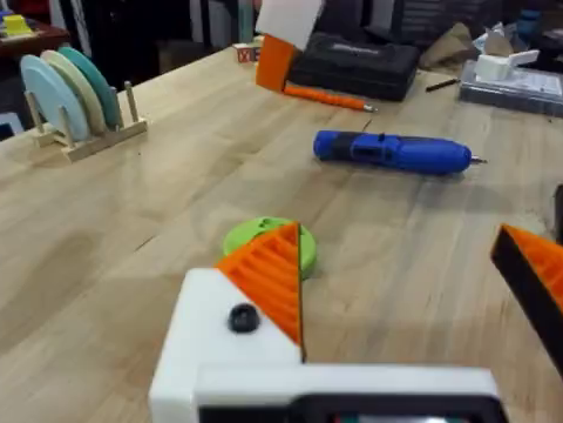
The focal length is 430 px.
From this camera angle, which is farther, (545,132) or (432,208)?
(545,132)

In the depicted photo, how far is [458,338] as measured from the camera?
13.87 inches

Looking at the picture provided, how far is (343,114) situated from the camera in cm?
71.8

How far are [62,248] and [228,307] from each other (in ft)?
1.158

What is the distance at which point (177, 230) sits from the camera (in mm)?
457

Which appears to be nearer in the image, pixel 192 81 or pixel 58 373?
pixel 58 373

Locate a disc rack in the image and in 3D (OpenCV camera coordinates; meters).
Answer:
(103, 143), at (-0.241, -0.092, 0.593)

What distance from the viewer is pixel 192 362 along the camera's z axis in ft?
0.394

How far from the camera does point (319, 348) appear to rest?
342mm

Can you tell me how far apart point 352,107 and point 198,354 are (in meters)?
0.668

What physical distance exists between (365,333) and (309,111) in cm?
46.2

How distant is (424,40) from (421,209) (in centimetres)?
146.0

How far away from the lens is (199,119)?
68.6 cm

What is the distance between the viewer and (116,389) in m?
0.310

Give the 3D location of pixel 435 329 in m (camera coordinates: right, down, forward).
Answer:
(0.132, 0.101, 0.358)

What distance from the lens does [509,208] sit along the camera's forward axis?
0.509m

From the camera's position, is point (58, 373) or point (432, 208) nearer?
point (58, 373)

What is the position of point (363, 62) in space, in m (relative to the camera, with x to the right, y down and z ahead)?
(0.146, -0.265, 0.761)
